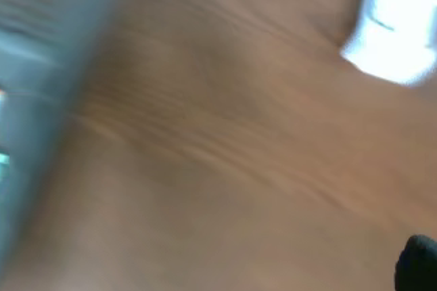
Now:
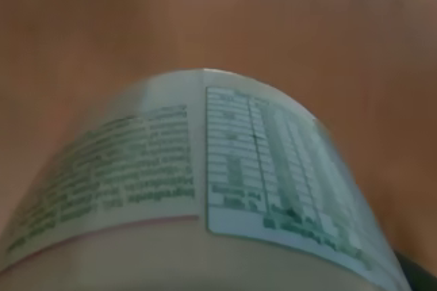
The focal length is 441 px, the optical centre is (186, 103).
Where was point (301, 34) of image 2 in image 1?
out of view
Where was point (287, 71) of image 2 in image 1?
out of view
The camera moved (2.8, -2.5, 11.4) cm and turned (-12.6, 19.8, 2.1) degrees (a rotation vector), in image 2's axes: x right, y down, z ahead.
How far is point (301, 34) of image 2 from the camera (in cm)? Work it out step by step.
In image 1: out of view, so can't triangulate
Depth ≈ 58.6 cm
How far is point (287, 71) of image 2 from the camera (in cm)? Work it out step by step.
In image 1: out of view, so can't triangulate
Depth ≈ 56.1 cm
